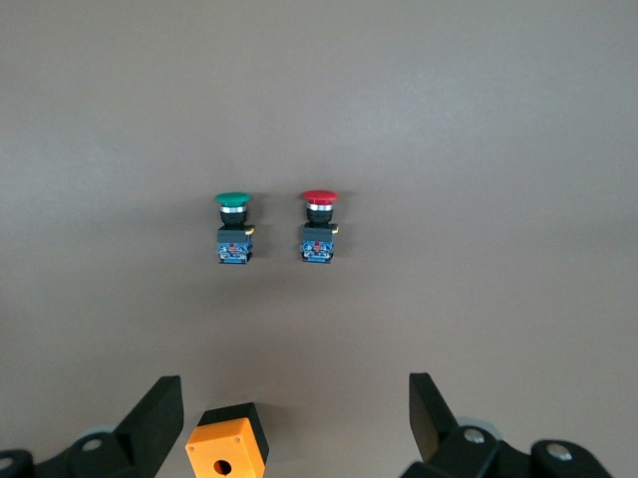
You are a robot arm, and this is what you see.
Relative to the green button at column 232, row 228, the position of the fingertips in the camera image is lower.
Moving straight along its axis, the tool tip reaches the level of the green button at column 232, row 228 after 11.2 in.
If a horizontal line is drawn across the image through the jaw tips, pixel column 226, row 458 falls below it.
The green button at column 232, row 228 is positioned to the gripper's left.
